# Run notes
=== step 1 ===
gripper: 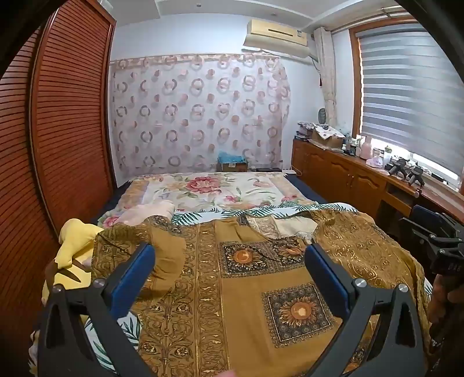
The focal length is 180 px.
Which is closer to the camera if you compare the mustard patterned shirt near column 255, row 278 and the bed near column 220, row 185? It's the mustard patterned shirt.
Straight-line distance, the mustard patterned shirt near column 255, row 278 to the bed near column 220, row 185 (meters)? Around 1.09 m, point to point.
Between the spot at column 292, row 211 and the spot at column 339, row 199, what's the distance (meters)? approx 1.39 m
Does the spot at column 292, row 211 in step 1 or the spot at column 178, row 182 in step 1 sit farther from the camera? That's the spot at column 178, row 182 in step 1.
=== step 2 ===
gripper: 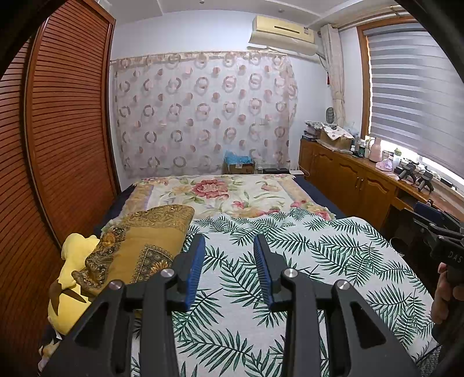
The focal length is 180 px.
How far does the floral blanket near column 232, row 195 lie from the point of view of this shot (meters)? Around 1.25 m.
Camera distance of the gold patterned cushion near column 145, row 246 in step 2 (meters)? The camera is 0.28 m from the gold patterned cushion near column 145, row 246 in step 2.
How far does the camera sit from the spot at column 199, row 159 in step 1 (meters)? The camera is 2.18 m from the spot at column 199, row 159 in step 1.
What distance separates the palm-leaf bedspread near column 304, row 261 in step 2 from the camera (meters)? Looks like 0.35 m.
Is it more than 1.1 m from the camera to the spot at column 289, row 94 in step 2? yes
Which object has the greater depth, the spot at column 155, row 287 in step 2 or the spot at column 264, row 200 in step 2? The more distant is the spot at column 264, row 200 in step 2.
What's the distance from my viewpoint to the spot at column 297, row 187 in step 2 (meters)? 1.37 m from the camera.
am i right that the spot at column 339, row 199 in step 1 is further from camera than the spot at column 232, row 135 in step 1 no
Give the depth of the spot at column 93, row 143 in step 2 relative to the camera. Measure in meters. About 0.82 m from the camera.
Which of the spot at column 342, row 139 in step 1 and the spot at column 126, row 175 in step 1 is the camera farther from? the spot at column 126, row 175 in step 1
